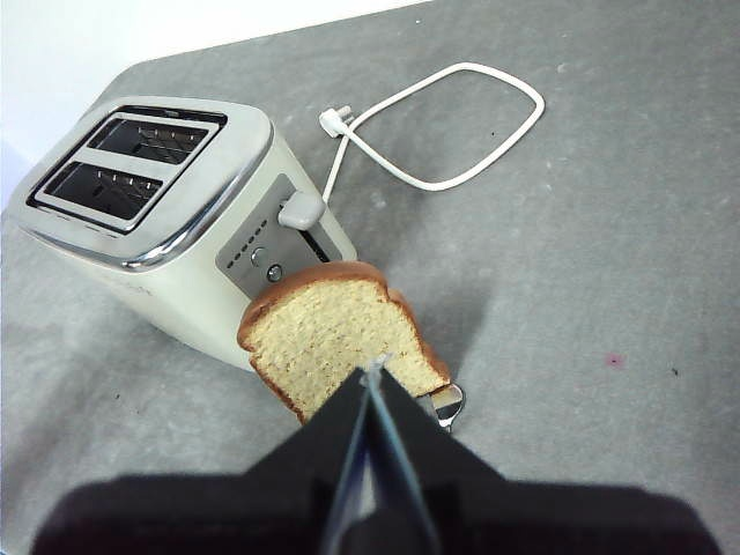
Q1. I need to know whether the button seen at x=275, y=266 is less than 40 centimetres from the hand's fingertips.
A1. yes

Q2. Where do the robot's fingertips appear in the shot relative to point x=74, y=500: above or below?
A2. above

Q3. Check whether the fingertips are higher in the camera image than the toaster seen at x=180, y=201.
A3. no

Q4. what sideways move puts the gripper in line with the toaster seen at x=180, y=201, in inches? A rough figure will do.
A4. 5 inches left

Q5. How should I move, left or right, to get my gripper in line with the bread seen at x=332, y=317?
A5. left

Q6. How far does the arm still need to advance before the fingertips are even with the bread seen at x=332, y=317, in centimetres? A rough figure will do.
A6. approximately 15 centimetres

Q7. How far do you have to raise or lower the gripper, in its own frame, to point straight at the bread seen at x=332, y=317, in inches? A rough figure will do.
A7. 2 inches down

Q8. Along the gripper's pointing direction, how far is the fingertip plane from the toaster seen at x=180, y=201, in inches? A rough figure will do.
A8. approximately 9 inches

